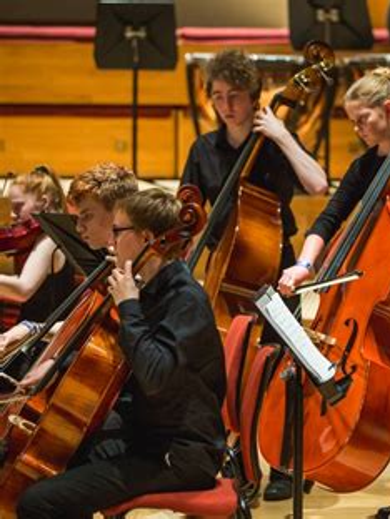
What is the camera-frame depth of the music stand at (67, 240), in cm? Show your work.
Edges: (40, 212), (92, 271)
Actual size across the line of sight ≈ 21.1 cm
Apparent size = sqrt((92 - 40)^2 + (271 - 212)^2) = 79 px
Focal length ≈ 3360 px
Depth = focal length * actual size / apparent size = 3360 * 21.1 / 79 = 897.4 cm
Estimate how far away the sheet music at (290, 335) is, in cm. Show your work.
Edges: (259, 290), (329, 380)
Actual size across the line of sight ≈ 24.8 cm
Apparent size = sqrt((329 - 259)^2 + (380 - 290)^2) = 114 px
Depth = focal length * actual size / apparent size = 3360 * 24.8 / 114 = 730.9 cm
